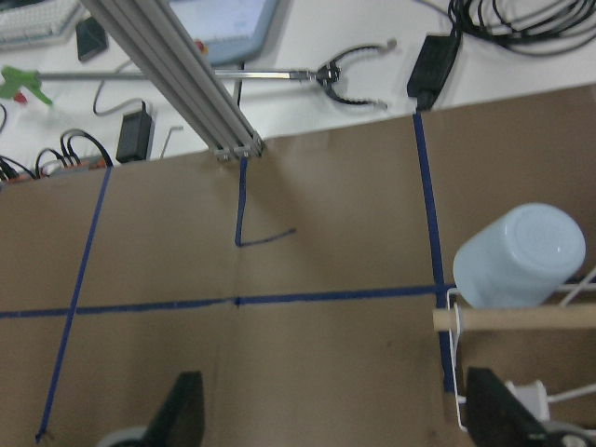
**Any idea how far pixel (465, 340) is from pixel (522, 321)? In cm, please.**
18.1 cm or so.

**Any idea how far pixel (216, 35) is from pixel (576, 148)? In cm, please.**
64.0 cm or so.

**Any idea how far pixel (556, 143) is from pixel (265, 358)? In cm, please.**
40.1 cm or so.

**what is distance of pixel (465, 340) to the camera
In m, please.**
Close to 0.427 m.

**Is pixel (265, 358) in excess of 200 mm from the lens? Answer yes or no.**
Yes

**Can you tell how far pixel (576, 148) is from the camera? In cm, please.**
It's about 46.9 cm away.

